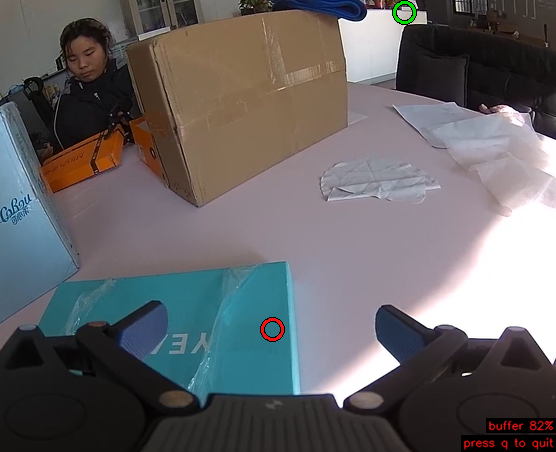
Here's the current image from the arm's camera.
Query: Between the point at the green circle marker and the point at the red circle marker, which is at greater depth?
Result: the point at the green circle marker
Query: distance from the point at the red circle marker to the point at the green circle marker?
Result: 449.1 cm
